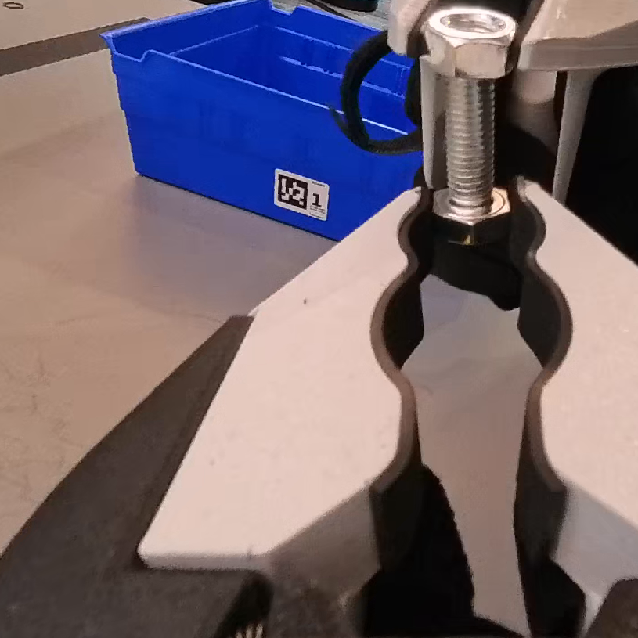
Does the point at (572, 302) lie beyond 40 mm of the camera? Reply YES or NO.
YES
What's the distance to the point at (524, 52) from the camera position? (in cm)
About 10.1 cm
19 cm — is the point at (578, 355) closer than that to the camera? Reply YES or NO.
YES
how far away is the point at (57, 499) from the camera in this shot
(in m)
About 0.080 m
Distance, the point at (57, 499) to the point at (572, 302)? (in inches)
About 2.7 in
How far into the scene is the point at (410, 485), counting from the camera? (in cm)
About 7.7 cm
